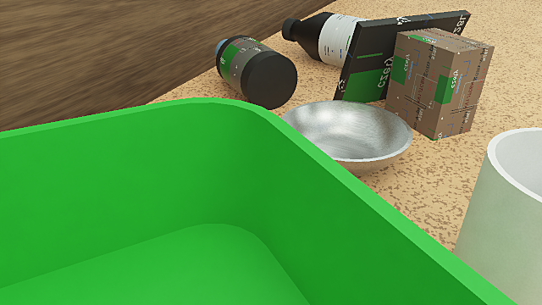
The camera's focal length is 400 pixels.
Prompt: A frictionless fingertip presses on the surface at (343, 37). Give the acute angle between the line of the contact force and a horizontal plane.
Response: 25°.

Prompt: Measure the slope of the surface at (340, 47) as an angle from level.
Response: 86°.

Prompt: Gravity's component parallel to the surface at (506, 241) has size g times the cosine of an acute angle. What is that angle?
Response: 0°.

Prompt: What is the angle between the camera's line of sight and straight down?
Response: 59°.

